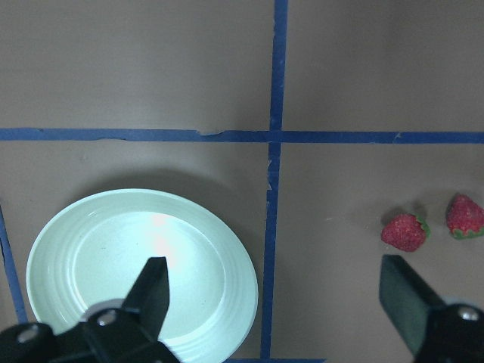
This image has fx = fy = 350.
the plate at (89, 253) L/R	left
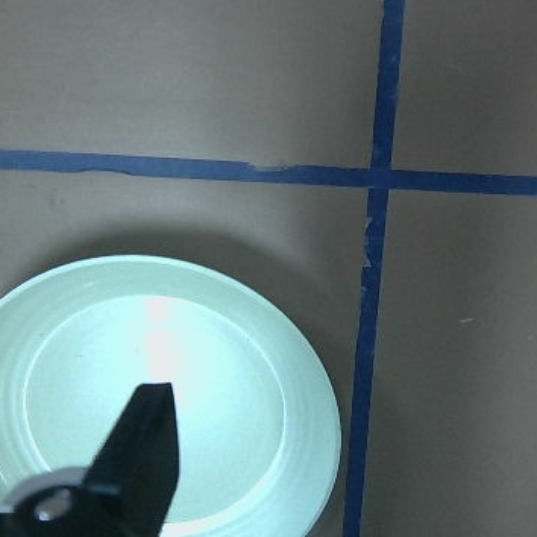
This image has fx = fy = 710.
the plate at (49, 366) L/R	left
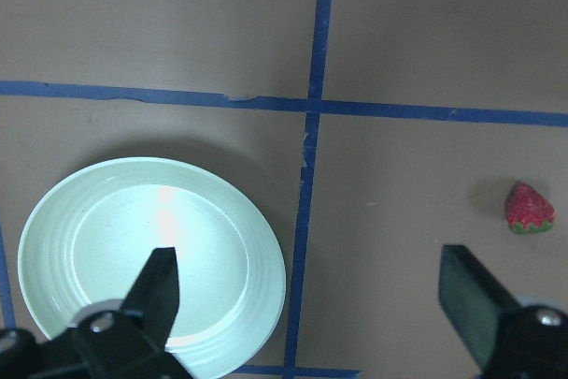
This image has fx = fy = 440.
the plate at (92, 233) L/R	left
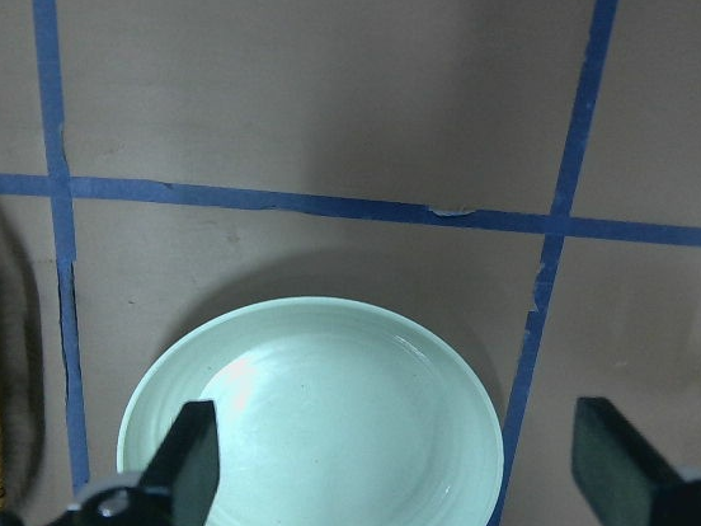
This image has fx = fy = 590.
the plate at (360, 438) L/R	left
